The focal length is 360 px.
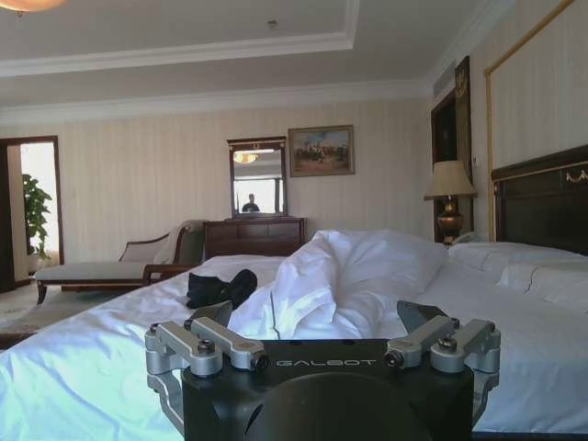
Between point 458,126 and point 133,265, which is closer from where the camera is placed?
point 458,126

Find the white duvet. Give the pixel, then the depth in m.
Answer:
(348, 277), 1.244 m

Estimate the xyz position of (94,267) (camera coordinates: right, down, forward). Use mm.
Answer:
(-2299, 484, 4117)

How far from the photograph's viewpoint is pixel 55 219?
510.6 cm

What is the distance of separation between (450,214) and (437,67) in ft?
6.113

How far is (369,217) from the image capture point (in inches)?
174.69

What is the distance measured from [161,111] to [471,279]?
428.0 cm

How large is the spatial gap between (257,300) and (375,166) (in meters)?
3.706

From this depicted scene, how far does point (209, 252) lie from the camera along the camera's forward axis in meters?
4.133

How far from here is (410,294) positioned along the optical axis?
1.227 meters

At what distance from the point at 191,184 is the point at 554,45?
151.87 inches

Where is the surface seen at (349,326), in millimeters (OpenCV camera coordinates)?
(130, 242, 865)

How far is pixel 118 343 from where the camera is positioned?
939 millimetres

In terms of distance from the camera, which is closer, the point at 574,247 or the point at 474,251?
the point at 574,247

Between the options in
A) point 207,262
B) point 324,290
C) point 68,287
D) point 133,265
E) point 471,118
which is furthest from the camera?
point 68,287

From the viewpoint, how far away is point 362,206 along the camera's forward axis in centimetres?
444.3

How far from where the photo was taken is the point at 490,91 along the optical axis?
2.766 meters

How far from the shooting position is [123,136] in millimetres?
4704
